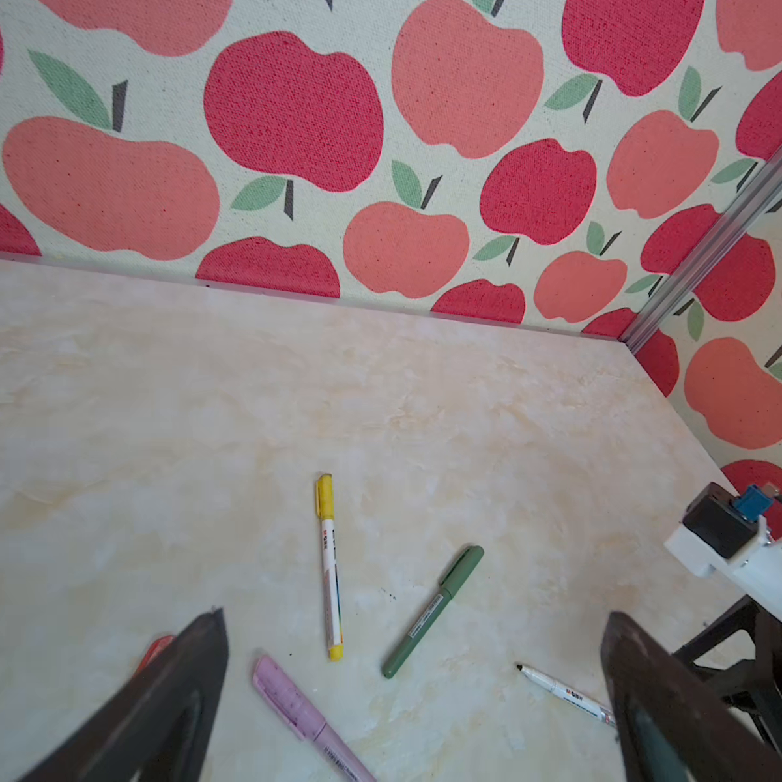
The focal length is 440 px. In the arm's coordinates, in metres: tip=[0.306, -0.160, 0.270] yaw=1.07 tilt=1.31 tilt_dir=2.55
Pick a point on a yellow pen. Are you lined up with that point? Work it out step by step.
Yellow pen: at (324, 503)
Going straight down, the gripper lands: below the image
Error right in the image ≈ 0.012 m
Error up in the image ≈ 0.183 m
Image right, in the arm's axes = (cos(yaw), sin(yaw)) = (cos(1.07), sin(1.07)) = (0.480, 0.877)
Image up, in the arm's axes = (-sin(yaw), cos(yaw)) = (-0.877, 0.480)
Move = error right × image right + error up × image up = 0.012 × (0.480, 0.877) + 0.183 × (-0.877, 0.480) = (-0.155, 0.098) m
New position = tip + move = (0.306, -0.160) + (-0.155, 0.098) = (0.151, -0.062) m
Distance to move = √((-0.155)² + 0.098²) = 0.183 m
Lined up (within 0.02 m)? 0.183 ≥ 0.02, so no
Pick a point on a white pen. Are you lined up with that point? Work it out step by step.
White pen: at (572, 696)
Going straight down, the gripper lands: below the image
Error right in the image ≈ 0.237 m
Error up in the image ≈ 0.066 m
Image right, in the arm's axes = (cos(yaw), sin(yaw)) = (cos(1.07), sin(1.07)) = (0.480, 0.877)
Image up, in the arm's axes = (-sin(yaw), cos(yaw)) = (-0.877, 0.480)
Move = error right × image right + error up × image up = 0.237 × (0.480, 0.877) + 0.066 × (-0.877, 0.480) = (0.056, 0.240) m
New position = tip + move = (0.306, -0.160) + (0.056, 0.240) = (0.362, 0.080) m
Distance to move = √(0.056² + 0.240²) = 0.246 m
Lined up (within 0.02 m)? 0.246 ≥ 0.02, so no
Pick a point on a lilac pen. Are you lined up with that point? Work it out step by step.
Lilac pen: at (272, 682)
Going straight down, the gripper lands: below the image
Error right in the image ≈ -0.005 m
Error up in the image ≈ 0.052 m
Image right, in the arm's axes = (cos(yaw), sin(yaw)) = (cos(1.07), sin(1.07)) = (0.480, 0.877)
Image up, in the arm's axes = (-sin(yaw), cos(yaw)) = (-0.877, 0.480)
Move = error right × image right + error up × image up = -0.005 × (0.480, 0.877) + 0.052 × (-0.877, 0.480) = (-0.048, 0.021) m
New position = tip + move = (0.306, -0.160) + (-0.048, 0.021) = (0.258, -0.139) m
Distance to move = √((-0.048)² + 0.021²) = 0.052 m
Lined up (within 0.02 m)? 0.052 ≥ 0.02, so no
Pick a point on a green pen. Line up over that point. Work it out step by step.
Green pen: at (472, 555)
Going straight down, the gripper lands: below the image
Error right in the image ≈ 0.153 m
Error up in the image ≈ 0.161 m
Image right, in the arm's axes = (cos(yaw), sin(yaw)) = (cos(1.07), sin(1.07)) = (0.480, 0.877)
Image up, in the arm's axes = (-sin(yaw), cos(yaw)) = (-0.877, 0.480)
Move = error right × image right + error up × image up = 0.153 × (0.480, 0.877) + 0.161 × (-0.877, 0.480) = (-0.068, 0.211) m
New position = tip + move = (0.306, -0.160) + (-0.068, 0.211) = (0.238, 0.051) m
Distance to move = √((-0.068)² + 0.211²) = 0.222 m
Lined up before the move (within 0.02 m)? 0.222 ≥ 0.02, so no
